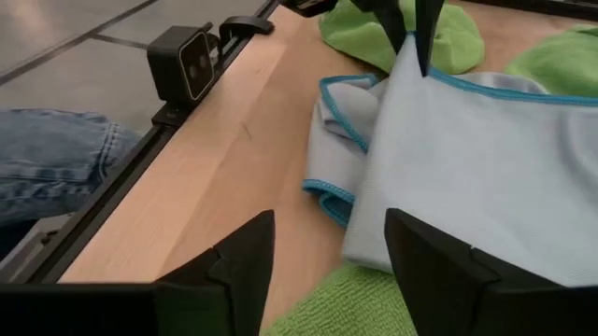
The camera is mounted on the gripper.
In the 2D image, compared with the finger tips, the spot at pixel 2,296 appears lower.
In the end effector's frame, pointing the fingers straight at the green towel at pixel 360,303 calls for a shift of 1.6 cm to the right and 4.7 cm down.
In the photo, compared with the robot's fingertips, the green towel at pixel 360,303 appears lower.
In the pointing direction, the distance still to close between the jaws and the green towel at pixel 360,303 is 0.8 cm.
